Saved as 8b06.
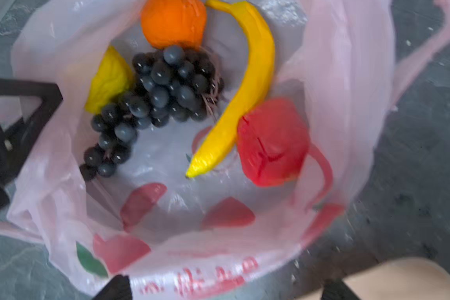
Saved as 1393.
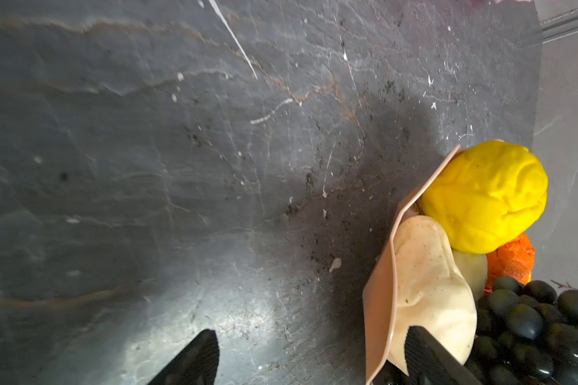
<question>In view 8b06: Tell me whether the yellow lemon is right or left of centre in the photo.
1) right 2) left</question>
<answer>2</answer>
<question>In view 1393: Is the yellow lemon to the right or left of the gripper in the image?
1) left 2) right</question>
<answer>2</answer>
